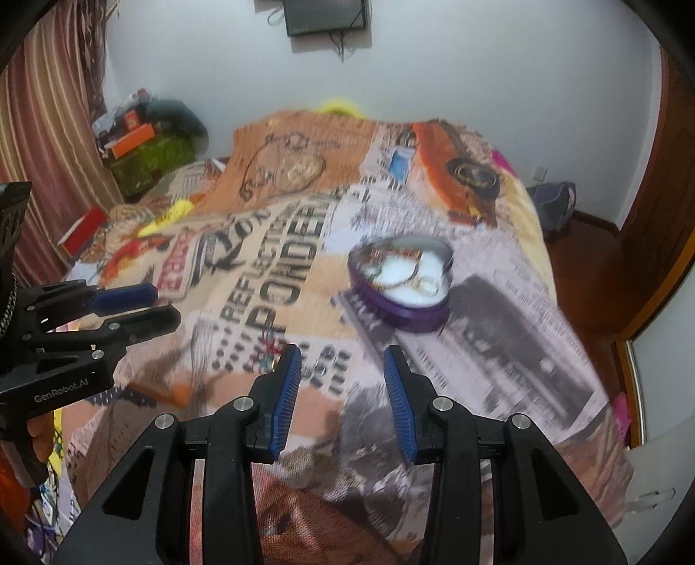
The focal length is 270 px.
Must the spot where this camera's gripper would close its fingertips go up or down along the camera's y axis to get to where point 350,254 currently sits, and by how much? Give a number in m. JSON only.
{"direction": "up", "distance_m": 0.067}

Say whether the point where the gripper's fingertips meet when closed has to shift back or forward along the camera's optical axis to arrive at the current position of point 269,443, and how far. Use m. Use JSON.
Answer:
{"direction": "back", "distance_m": 0.067}

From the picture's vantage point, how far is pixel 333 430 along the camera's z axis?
161 millimetres

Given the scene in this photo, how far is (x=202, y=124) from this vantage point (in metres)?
1.345

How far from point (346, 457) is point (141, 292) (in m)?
0.186

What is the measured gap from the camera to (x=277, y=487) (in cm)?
12.1

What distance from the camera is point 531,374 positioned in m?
0.158

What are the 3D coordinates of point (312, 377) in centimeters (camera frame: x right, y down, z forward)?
(-2.0, 6.8, 19.6)

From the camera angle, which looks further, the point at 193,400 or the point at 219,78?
the point at 219,78

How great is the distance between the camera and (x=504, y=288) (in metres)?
0.227

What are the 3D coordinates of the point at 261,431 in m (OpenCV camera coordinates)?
(-0.022, 0.041, 0.066)

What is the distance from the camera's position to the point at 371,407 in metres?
0.172

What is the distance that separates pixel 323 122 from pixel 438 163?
0.354 m

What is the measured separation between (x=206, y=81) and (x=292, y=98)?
0.594 metres

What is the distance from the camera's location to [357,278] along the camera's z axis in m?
0.240

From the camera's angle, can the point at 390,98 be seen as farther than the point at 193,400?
Yes

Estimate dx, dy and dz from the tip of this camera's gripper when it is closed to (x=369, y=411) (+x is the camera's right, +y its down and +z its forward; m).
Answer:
(0.021, 0.048, 0.041)

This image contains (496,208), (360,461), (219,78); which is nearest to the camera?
(360,461)

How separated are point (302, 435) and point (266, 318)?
0.118m

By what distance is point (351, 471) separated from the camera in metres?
0.126

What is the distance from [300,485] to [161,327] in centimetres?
12.8

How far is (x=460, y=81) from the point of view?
938 millimetres

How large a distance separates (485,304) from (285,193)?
47.2 centimetres

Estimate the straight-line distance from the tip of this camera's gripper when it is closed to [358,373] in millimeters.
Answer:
71

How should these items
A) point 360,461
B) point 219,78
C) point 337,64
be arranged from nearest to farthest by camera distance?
point 360,461, point 337,64, point 219,78

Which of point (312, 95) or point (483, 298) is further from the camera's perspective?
point (312, 95)

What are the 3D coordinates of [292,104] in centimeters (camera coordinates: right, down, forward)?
(-25.3, -101.7, 122.2)
